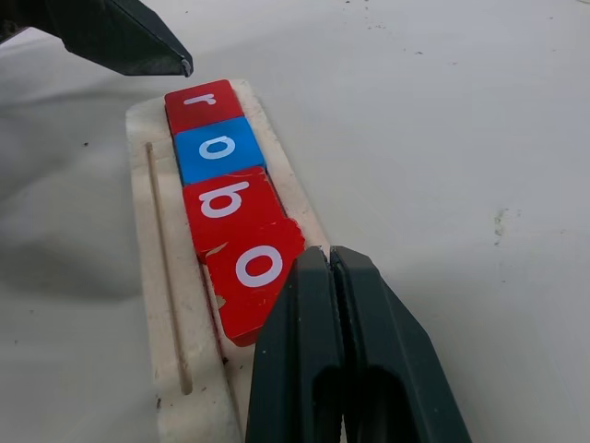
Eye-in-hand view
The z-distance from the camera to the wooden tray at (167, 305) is 4.5 inches.
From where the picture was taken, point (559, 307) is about 4.2 inches away.
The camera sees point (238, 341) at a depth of 3.9 inches.
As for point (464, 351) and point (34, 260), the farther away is point (34, 260).
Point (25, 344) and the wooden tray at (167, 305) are 1.8 inches apart.
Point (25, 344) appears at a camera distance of 4.4 inches.
